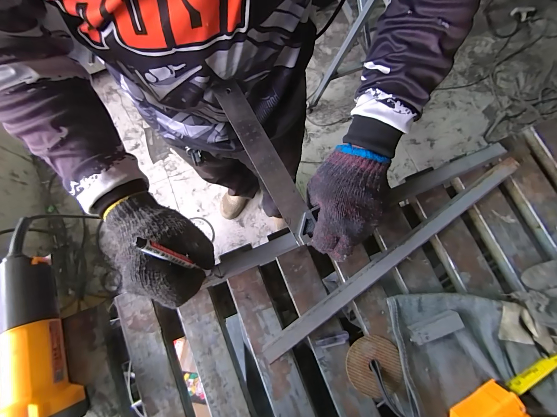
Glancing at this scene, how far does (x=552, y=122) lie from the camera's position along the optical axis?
0.41 metres

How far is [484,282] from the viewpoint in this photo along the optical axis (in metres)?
0.36

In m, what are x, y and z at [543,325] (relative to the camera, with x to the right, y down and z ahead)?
(0.330, 0.146, 0.317)

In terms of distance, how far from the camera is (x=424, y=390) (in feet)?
1.07

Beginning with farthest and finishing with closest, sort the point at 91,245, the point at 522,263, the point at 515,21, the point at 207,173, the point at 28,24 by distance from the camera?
the point at 515,21 → the point at 91,245 → the point at 207,173 → the point at 522,263 → the point at 28,24

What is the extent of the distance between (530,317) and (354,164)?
0.30 m

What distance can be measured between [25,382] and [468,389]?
52.8 centimetres

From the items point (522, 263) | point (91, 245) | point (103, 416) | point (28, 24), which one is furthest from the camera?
point (91, 245)

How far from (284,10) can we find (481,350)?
47.4 cm

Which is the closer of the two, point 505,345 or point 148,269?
point 148,269

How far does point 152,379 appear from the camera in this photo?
33.4 cm

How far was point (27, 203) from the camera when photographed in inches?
45.03

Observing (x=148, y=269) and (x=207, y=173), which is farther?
(x=207, y=173)

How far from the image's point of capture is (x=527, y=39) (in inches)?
53.64

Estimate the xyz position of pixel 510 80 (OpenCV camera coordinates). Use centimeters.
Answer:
(124.7, -68.8, 136.8)

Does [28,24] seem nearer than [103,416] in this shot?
Yes

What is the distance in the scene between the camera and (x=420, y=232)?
353 mm

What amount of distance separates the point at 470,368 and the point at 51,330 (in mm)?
537

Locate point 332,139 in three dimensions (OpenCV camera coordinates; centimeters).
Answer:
(28.4, -35.7, 132.7)

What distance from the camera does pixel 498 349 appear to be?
328mm

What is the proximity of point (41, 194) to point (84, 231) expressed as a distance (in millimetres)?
288

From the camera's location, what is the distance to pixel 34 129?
0.846ft

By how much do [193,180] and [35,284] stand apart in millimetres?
977
